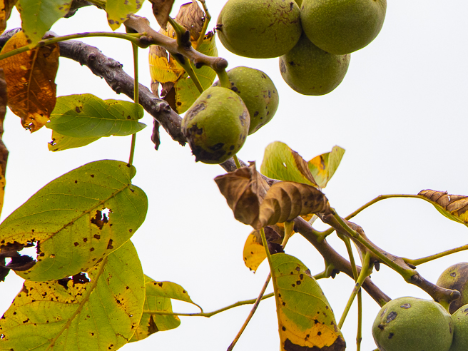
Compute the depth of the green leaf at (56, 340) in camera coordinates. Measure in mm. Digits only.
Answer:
522
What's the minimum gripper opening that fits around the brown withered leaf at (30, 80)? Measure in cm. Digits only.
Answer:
2.7
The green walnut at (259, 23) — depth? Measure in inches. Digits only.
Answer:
19.7
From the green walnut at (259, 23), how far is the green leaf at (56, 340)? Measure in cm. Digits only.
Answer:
22.3
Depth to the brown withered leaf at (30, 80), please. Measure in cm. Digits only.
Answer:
49.2
